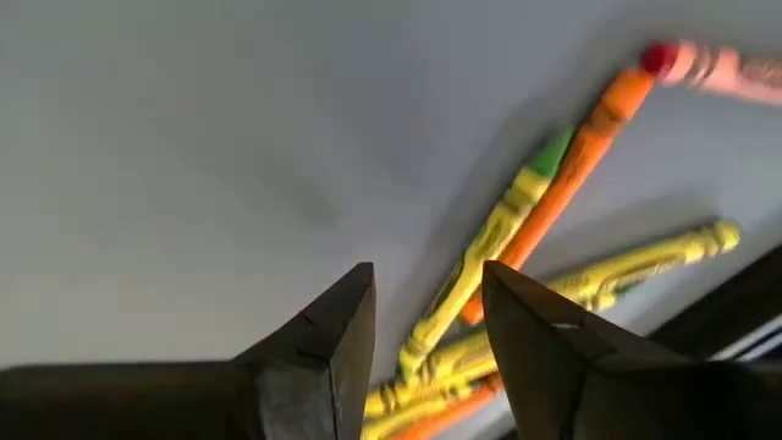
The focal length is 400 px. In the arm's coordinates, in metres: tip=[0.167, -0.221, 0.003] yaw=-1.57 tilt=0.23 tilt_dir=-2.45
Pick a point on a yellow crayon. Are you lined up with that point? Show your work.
Yellow crayon: at (535, 175)
Going straight down, the gripper lands at: (419, 264)
Gap right in the image ≈ 0.028 m
Gap up in the image ≈ 0.030 m
Image right, in the arm's axes = (cos(yaw), sin(yaw)) = (cos(-1.57), sin(-1.57)) = (0.001, -1.000)
Image up, in the arm's axes = (-sin(yaw), cos(yaw)) = (1.000, 0.001)
Move = gap right × image right + gap up × image up = 0.028 × (0.001, -1.000) + 0.030 × (1.000, 0.001) = (0.030, -0.028) m
New position = tip + move = (0.167, -0.221) + (0.030, -0.028) = (0.197, -0.249) m
Distance to move = √(0.030² + (-0.028)²) = 0.041 m
Lined up (within 0.02 m)? 0.041 ≥ 0.02, so no
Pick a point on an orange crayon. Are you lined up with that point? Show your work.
Orange crayon: at (623, 98)
Going straight down, the gripper lands at: (419, 264)
Gap right in the image ≈ 0.045 m
Gap up in the image ≈ 0.049 m
Image right, in the arm's axes = (cos(yaw), sin(yaw)) = (cos(-1.57), sin(-1.57)) = (0.001, -1.000)
Image up, in the arm's axes = (-sin(yaw), cos(yaw)) = (1.000, 0.001)
Move = gap right × image right + gap up × image up = 0.045 × (0.001, -1.000) + 0.049 × (1.000, 0.001) = (0.049, -0.045) m
New position = tip + move = (0.167, -0.221) + (0.049, -0.045) = (0.216, -0.266) m
Distance to move = √(0.049² + (-0.045)²) = 0.067 m
Lined up (within 0.02 m)? 0.067 ≥ 0.02, so no
